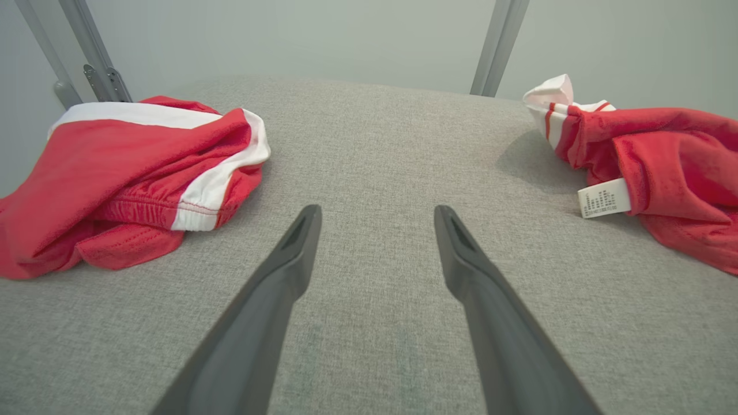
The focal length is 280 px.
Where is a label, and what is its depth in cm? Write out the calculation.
Position in the image: (603, 197)
Endpoints: (601, 183), (607, 214)
Span in the image = √((607 − 601)² + (214 − 183)²) = 32 px
Physical span ≈ 2.4 cm
Depth = focal length × physical span ÷ span in the image = 280 × 2.4 ÷ 32 = 21.0 cm
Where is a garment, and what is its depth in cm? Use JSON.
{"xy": [147, 172], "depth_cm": 16.5}
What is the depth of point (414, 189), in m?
0.226
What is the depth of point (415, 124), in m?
0.306
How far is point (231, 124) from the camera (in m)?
0.199
